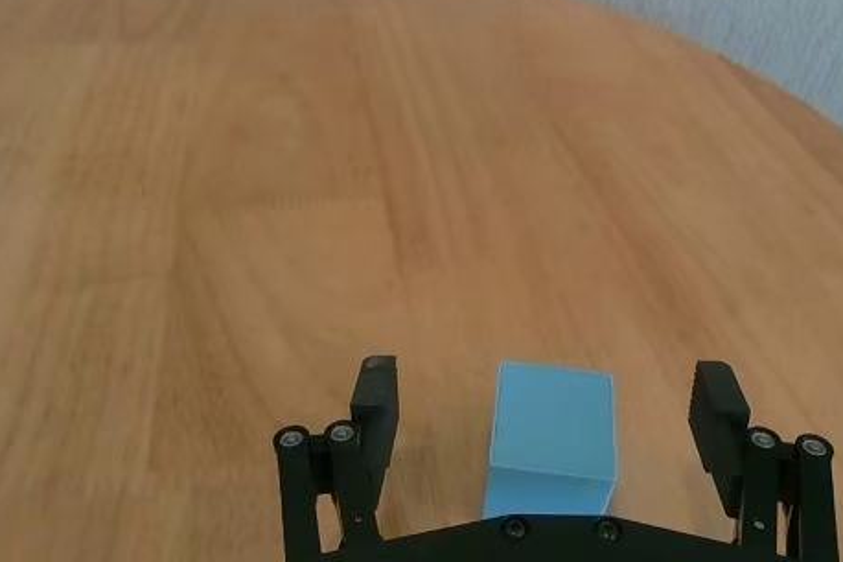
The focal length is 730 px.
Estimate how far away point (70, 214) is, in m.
0.262
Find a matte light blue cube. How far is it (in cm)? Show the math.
Pixel: (554, 452)
Edges: (493, 438), (615, 452)
Size in pixels = √((615 - 493)² + (452 - 438)²) = 123 px
Real size ≈ 3.0 cm
Depth = focal length · real size / size in pixels = 730 · 3.0 / 123 = 17.8 cm
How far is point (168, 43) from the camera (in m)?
0.362
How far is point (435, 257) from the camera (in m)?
0.262
